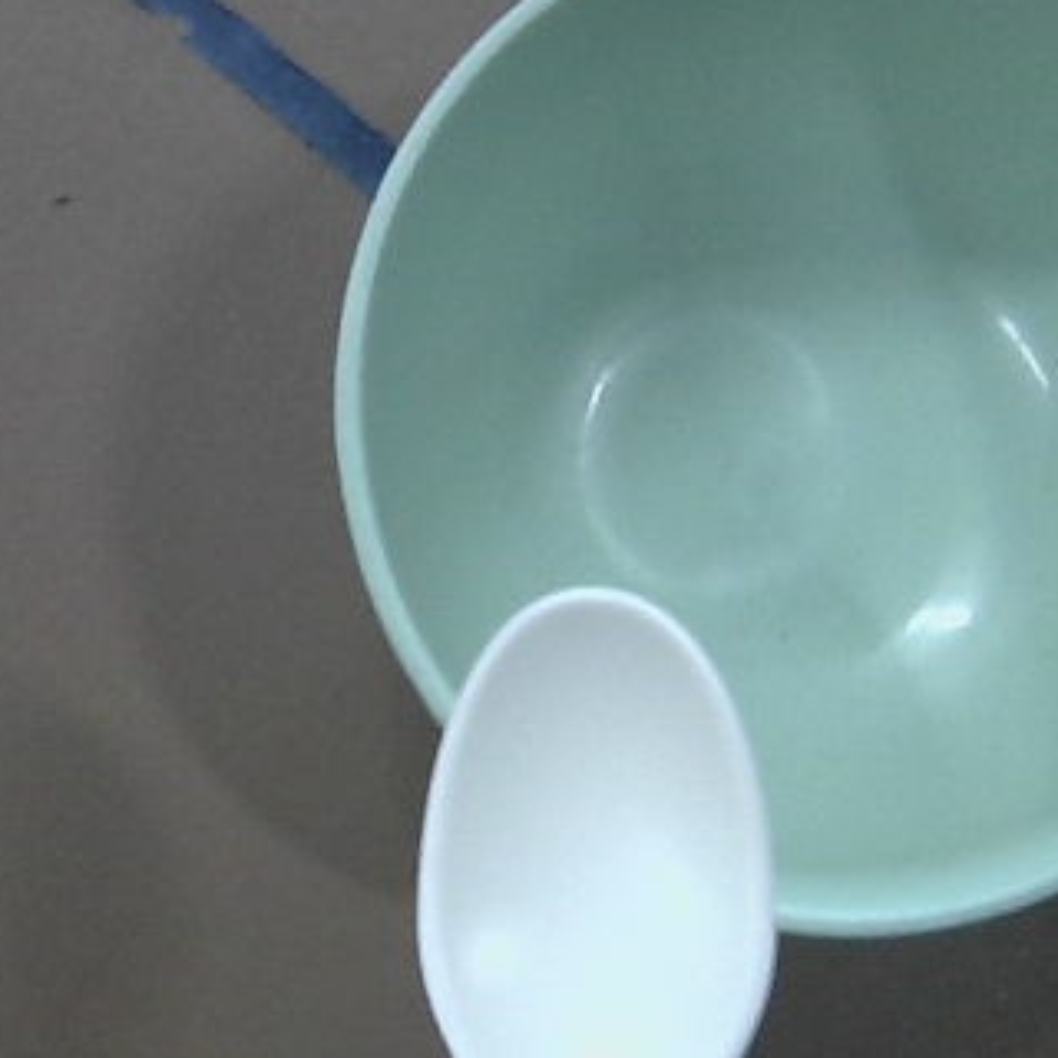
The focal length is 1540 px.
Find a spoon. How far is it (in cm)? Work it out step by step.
Location: (593, 834)
Edges: (431, 1000), (762, 1000)
Span in pixels = 762 - 431 = 331 px
Actual span ≈ 3.2 cm
Depth = focal length × actual span / span in pixels = 1540 × 3.2 / 331 = 14.9 cm
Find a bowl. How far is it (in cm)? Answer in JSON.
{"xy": [834, 289], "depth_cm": 24.2}
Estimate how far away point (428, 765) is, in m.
0.244
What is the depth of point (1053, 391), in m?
0.235
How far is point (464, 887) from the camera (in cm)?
15.5
